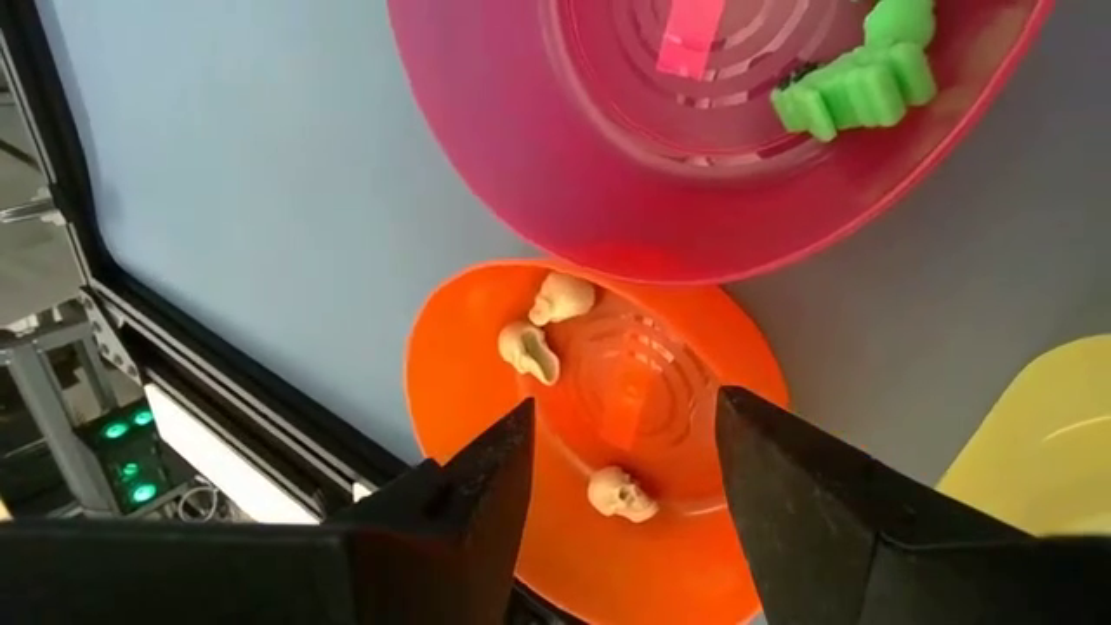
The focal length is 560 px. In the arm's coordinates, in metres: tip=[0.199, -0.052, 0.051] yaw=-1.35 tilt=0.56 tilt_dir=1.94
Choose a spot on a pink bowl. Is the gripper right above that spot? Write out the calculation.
Pink bowl: pixel (519, 141)
Spot straight below the gripper: (713, 307)
Offset right in the image ≈ -0.046 m
Offset up in the image ≈ 0.045 m
Image right, in the arm's axes = (cos(yaw), sin(yaw)) = (cos(-1.35), sin(-1.35)) = (0.219, -0.976)
Image up, in the arm's axes = (-sin(yaw), cos(yaw)) = (0.976, 0.219)
Move = offset right × image right + offset up × image up = -0.046 × (0.219, -0.976) + 0.045 × (0.976, 0.219) = (0.034, 0.055) m
Goal = tip + move = (0.199, -0.052) + (0.034, 0.055) = (0.233, 0.003) m
Distance to move = √(0.034² + 0.055²) = 0.065 m
Lined up (within 0.02 m)? 0.065 ≥ 0.02, so no
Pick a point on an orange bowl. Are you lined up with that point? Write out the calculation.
Orange bowl: pixel (469, 348)
Spot straight below the gripper: (713, 307)
Offset right in the image ≈ -0.071 m
Offset up in the image ≈ -0.021 m
Image right, in the arm's axes = (cos(yaw), sin(yaw)) = (cos(-1.35), sin(-1.35)) = (0.219, -0.976)
Image up, in the arm's axes = (-sin(yaw), cos(yaw)) = (0.976, 0.219)
Move = offset right × image right + offset up × image up = -0.071 × (0.219, -0.976) + (-0.021) × (0.976, 0.219) = (-0.036, 0.065) m
Goal = tip + move = (0.199, -0.052) + (-0.036, 0.065) = (0.163, 0.013) m
Distance to move = √((-0.036)² + 0.065²) = 0.074 m
Lined up (within 0.02 m)? 0.074 ≥ 0.02, so no
